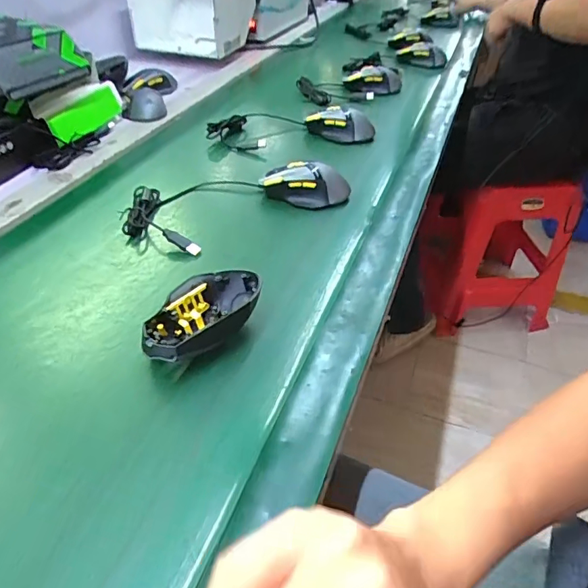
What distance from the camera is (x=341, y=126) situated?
0.783m

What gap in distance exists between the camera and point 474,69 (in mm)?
1271

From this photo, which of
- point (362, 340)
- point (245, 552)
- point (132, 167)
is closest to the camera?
point (245, 552)

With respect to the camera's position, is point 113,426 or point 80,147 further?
point 80,147

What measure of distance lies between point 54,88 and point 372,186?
523 millimetres

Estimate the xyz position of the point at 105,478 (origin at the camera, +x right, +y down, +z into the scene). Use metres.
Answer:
(-0.135, 0.133, 0.349)

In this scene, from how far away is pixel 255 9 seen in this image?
110.2 centimetres

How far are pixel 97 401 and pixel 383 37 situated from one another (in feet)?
4.129

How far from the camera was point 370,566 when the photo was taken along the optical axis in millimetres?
189

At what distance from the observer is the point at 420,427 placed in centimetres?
122.4

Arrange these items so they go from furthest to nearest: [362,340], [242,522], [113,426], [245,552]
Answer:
[362,340]
[113,426]
[242,522]
[245,552]

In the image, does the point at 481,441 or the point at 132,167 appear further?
the point at 481,441

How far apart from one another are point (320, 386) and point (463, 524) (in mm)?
161

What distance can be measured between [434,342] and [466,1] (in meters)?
1.153

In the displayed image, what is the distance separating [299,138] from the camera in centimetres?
79.8

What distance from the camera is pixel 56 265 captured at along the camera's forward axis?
0.521m

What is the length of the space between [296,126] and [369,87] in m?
0.240

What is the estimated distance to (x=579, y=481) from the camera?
300 mm

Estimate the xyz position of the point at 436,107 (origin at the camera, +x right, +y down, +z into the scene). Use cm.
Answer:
(27.3, -35.7, 93.0)

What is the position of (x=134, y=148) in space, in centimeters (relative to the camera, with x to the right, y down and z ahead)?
(-24.8, -22.7, 75.6)

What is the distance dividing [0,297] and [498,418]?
3.887 ft

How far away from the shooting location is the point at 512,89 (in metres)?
1.158

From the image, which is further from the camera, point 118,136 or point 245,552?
point 118,136
